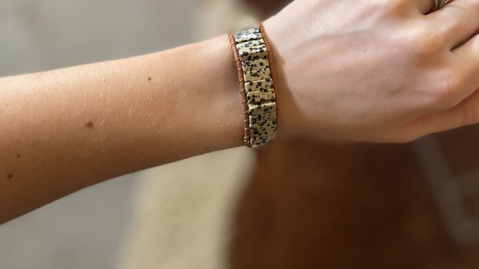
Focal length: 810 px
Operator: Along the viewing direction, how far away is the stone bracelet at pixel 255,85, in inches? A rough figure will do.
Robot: 15 inches.
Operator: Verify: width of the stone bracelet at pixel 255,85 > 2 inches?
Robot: Nope.
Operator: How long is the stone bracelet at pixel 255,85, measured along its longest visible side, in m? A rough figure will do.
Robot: 0.05 meters.
